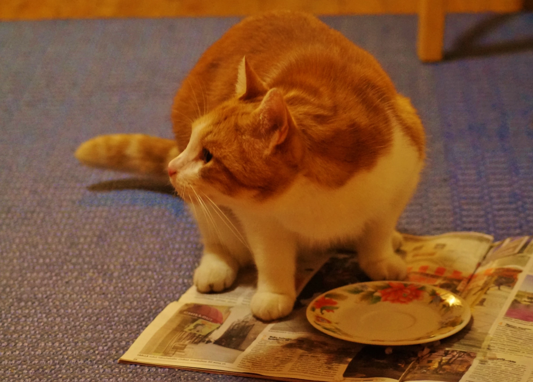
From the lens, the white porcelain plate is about 83 cm away.
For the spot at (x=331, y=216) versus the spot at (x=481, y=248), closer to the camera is the spot at (x=331, y=216).
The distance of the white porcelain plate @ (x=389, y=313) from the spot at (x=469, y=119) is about 46 cm.
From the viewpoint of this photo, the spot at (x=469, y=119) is 121 cm away.
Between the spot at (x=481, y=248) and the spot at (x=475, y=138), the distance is 27 cm.
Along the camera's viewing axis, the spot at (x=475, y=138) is 116 cm out.
